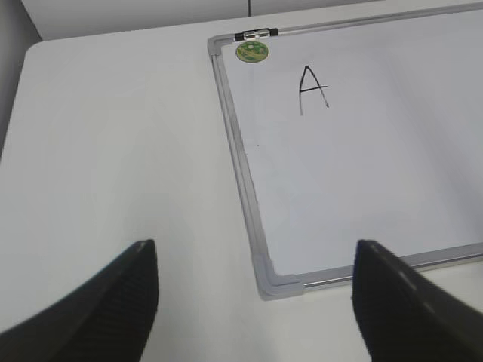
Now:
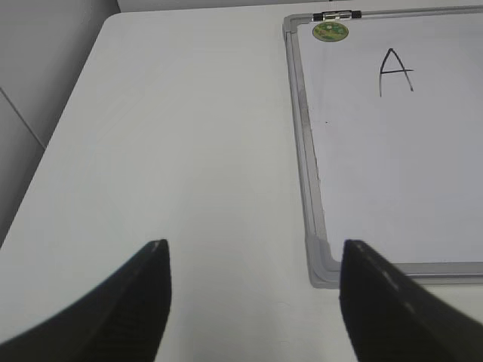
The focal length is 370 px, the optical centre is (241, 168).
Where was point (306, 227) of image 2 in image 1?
[251, 247]
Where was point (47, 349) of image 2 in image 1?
on the gripper
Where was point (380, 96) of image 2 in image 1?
[302, 114]
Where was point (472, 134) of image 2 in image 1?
[379, 143]
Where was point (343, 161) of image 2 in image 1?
[275, 181]
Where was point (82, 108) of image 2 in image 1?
[21, 156]
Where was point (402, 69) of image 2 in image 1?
[318, 86]
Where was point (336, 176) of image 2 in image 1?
[271, 197]
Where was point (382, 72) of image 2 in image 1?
[301, 90]
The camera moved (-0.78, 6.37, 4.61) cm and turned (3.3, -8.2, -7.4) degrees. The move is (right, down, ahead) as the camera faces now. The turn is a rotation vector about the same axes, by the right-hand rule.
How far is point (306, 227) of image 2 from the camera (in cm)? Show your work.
Match in image 1: (251, 247)
Lens distortion: small
Without the rotation = (251, 247) rotated by (-3.3, 8.2, 7.4) degrees = (293, 275)
Shift in y = 275 - 227 = 48 px
Pixels from centre = 275 - 168 = 107 px
Depth = (focal length × move down - pixels from centre × move ahead) / shift = (370 × 6.37 - 107 × 4.61) / 48 = (2356.9 - 493.27) / 48 = 1863.63 / 48 = 38.8 cm
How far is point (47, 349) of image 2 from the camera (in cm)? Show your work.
Match in image 1: it moves with the camera, so can't triangulate
Estimated depth ≈ 6.5 cm
